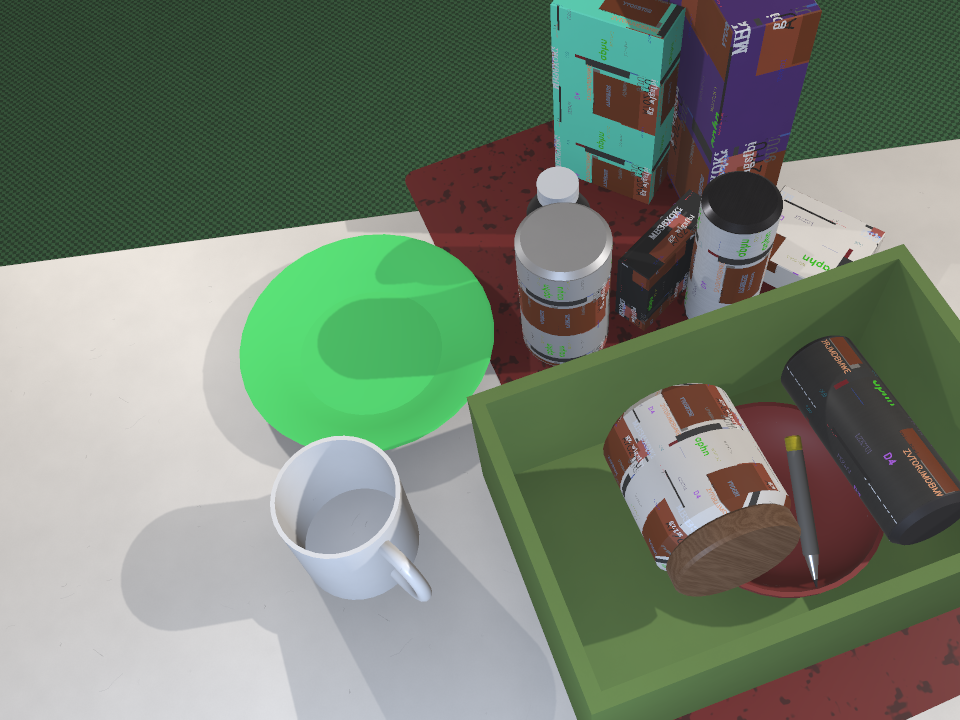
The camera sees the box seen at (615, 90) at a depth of 28.9 inches.
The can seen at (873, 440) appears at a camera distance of 23.6 inches.
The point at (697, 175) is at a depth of 30.0 inches.
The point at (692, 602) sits 25.6 inches from the camera.
